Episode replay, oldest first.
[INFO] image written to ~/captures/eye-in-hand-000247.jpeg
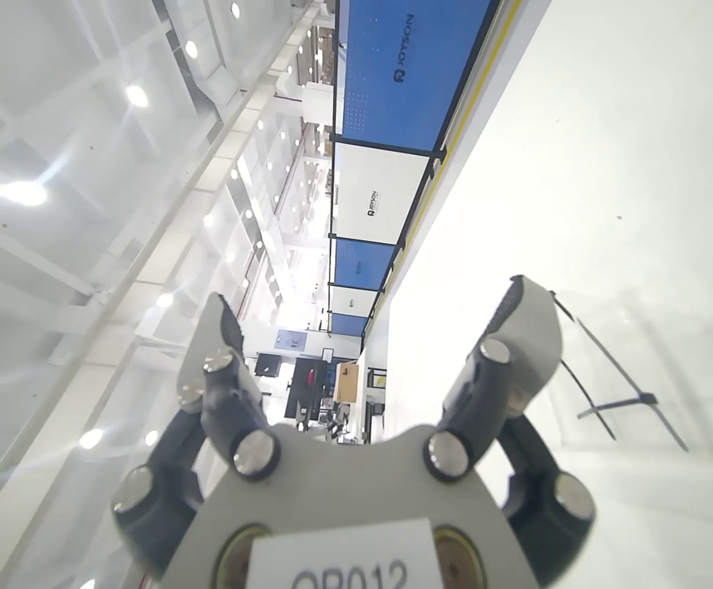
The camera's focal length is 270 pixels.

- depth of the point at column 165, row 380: 6.50 metres
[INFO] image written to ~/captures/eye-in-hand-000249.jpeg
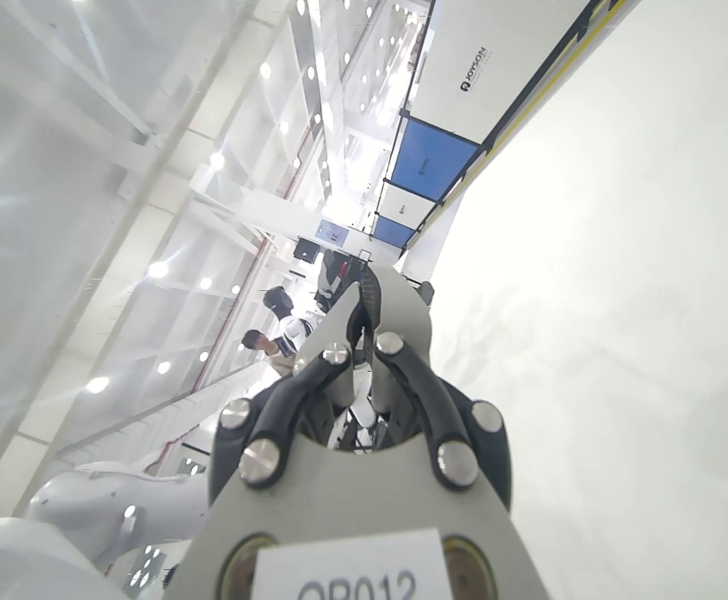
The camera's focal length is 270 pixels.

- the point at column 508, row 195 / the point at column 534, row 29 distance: 2.46 metres
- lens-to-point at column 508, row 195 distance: 0.44 metres
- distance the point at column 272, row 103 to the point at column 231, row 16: 1.75 metres
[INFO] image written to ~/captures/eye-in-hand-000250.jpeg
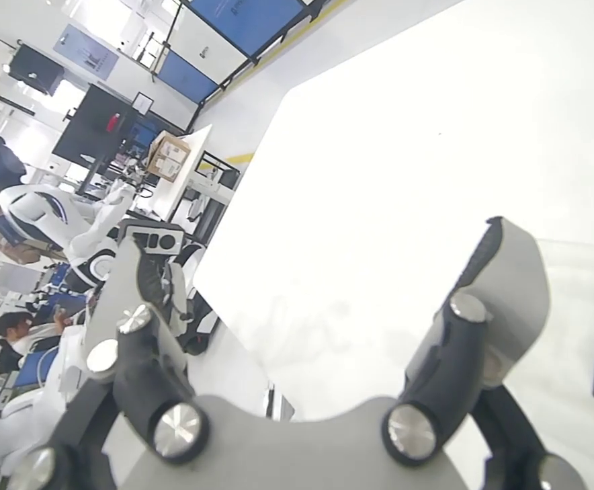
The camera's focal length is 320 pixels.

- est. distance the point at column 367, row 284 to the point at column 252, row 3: 3.71 metres
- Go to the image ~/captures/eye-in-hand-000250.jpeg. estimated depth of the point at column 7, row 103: 4.88 metres
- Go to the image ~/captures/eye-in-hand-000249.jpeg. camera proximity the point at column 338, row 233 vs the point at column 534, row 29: the point at column 534, row 29
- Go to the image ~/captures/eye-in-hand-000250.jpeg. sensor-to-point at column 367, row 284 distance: 0.35 metres
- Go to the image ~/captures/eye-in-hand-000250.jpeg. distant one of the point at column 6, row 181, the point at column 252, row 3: the point at column 252, row 3
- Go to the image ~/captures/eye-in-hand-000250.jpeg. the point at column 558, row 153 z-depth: 0.24 metres
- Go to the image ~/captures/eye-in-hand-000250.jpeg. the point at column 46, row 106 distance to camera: 4.87 metres
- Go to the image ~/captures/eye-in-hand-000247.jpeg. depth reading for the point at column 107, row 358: 5.31 metres
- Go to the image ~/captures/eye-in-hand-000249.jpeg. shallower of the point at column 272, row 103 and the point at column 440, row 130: the point at column 440, row 130
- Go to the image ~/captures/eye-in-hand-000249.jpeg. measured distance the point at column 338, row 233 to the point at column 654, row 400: 6.06 metres
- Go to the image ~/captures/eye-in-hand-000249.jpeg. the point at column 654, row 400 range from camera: 0.14 metres
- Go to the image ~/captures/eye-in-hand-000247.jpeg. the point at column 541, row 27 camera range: 0.29 metres
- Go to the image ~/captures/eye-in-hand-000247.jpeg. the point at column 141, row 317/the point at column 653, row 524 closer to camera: the point at column 653, row 524
